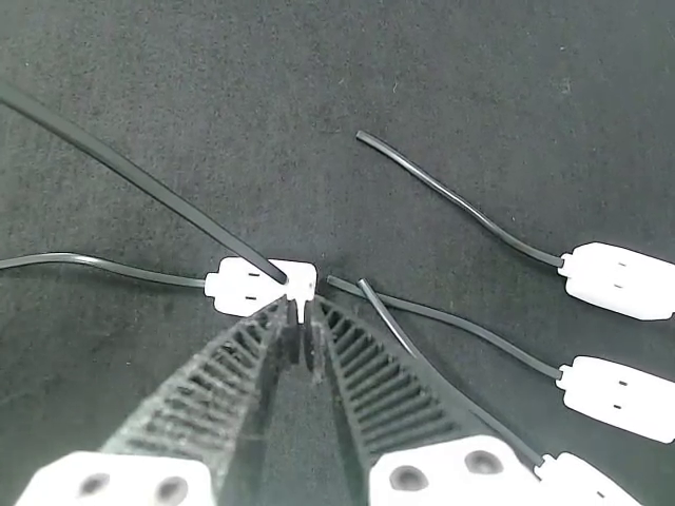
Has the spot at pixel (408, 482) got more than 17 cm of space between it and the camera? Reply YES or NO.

NO.

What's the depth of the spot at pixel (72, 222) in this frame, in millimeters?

262

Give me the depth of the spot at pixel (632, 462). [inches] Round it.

10

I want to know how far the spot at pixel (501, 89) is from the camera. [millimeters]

281

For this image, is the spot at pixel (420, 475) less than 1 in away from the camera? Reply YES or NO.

NO.

